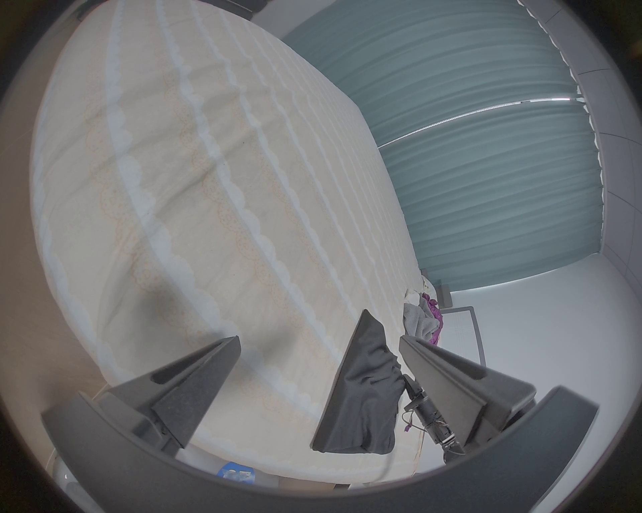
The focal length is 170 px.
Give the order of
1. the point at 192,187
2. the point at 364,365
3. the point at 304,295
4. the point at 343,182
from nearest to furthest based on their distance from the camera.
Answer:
the point at 192,187 → the point at 304,295 → the point at 364,365 → the point at 343,182

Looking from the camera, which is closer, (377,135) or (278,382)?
(278,382)

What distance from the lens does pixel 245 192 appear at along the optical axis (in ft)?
0.501

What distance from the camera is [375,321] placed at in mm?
294

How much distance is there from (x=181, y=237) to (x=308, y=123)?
31.5 centimetres

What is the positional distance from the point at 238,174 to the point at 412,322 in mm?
637

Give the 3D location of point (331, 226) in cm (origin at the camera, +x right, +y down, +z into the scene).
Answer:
(1.8, -4.8, 27.1)

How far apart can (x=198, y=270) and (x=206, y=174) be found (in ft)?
0.264

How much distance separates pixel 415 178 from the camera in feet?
4.433

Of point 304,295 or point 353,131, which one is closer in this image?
point 304,295

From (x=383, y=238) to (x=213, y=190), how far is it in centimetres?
48.5

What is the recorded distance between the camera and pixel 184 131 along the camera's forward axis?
10.5 cm

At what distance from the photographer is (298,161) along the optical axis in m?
0.234

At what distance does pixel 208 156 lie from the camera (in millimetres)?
124

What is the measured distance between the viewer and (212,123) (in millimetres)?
128

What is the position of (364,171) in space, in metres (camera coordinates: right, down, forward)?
(0.148, -0.281, 0.531)

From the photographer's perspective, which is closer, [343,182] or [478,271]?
[343,182]

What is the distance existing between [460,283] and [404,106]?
186.6 centimetres

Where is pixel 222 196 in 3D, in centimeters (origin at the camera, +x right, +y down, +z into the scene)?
(-8.3, -5.1, 13.3)

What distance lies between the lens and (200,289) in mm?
106

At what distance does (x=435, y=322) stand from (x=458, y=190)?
1315 millimetres

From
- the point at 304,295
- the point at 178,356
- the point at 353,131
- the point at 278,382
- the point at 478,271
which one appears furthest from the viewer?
the point at 478,271

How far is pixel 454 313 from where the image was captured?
1.389 metres
